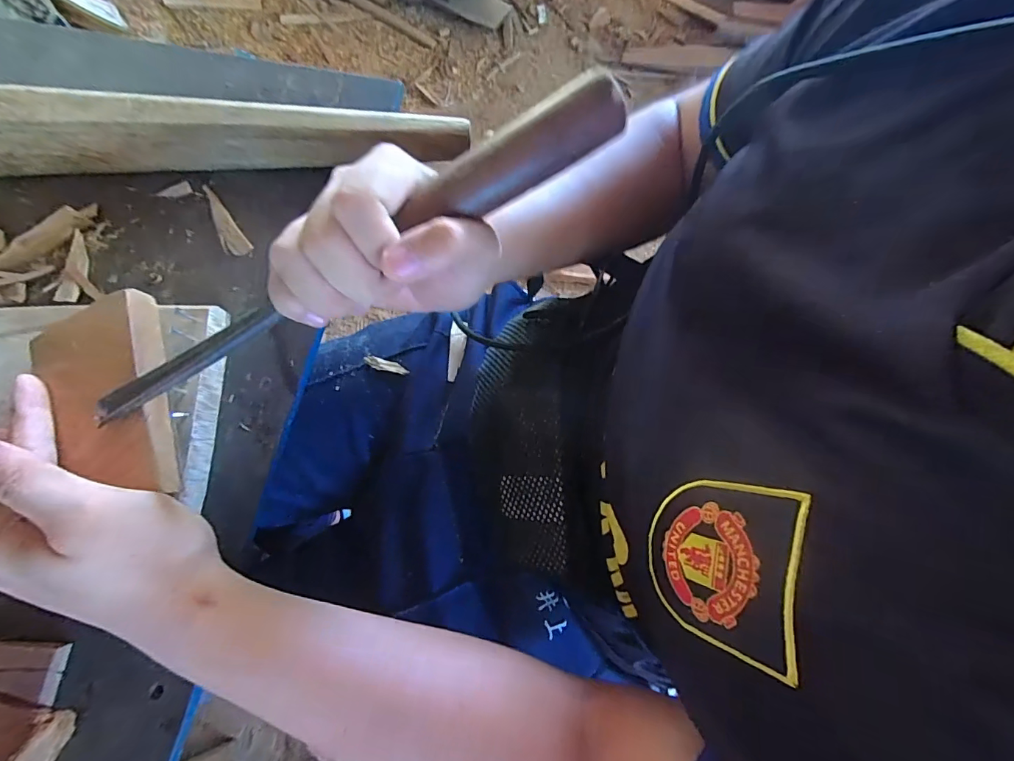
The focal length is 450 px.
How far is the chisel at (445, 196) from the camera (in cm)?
21.4
